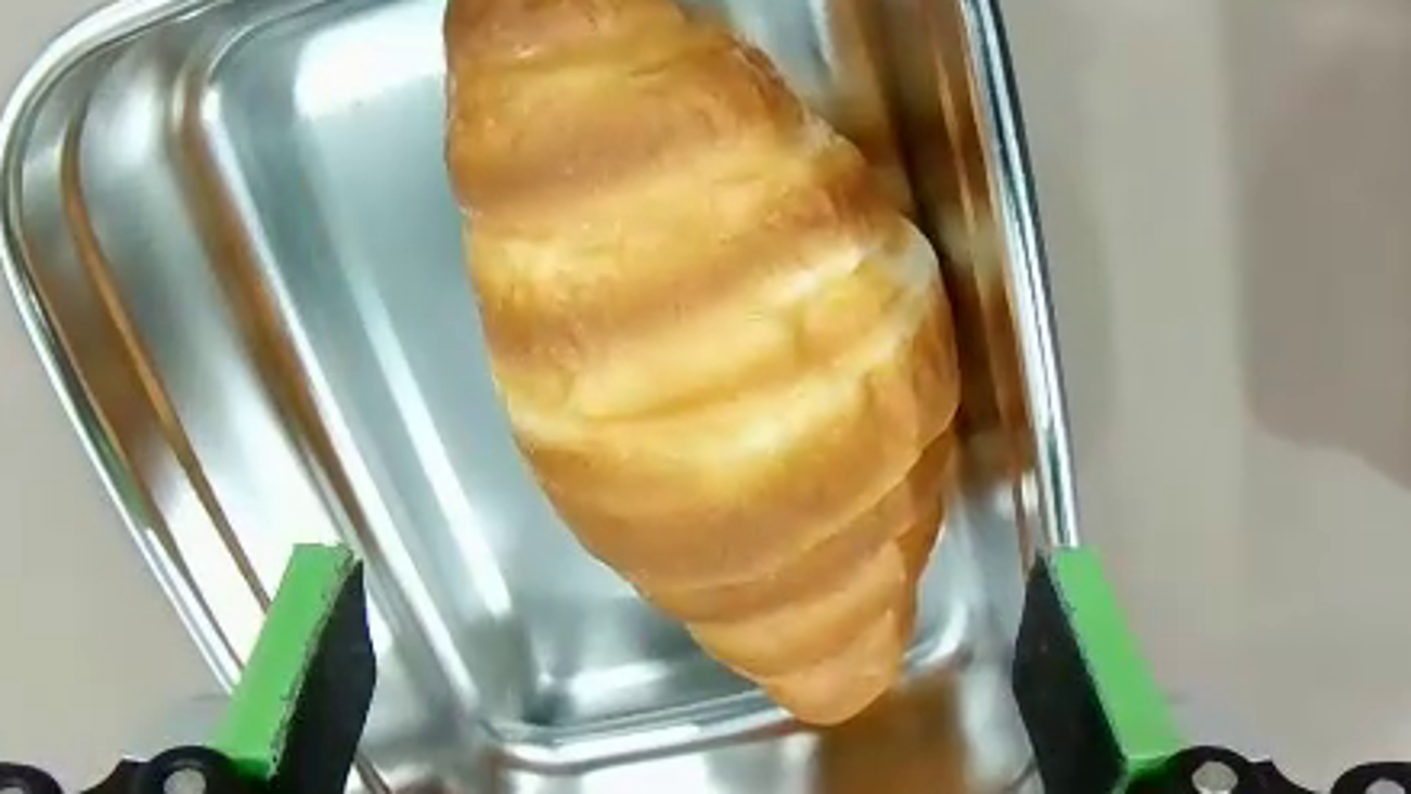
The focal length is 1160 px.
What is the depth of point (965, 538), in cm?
20.9
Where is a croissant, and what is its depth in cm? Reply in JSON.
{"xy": [692, 323], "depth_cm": 15.3}
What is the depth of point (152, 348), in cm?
15.8
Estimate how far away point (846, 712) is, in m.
0.199
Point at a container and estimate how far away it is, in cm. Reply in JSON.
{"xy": [146, 226], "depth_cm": 16.1}
